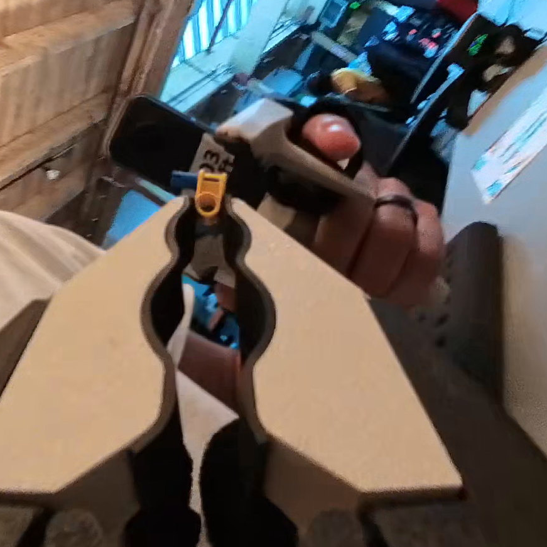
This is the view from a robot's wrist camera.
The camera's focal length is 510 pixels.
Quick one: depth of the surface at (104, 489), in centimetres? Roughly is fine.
7 cm
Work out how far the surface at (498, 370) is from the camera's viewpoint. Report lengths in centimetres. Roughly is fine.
28 cm
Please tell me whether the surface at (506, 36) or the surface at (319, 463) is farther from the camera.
the surface at (506, 36)
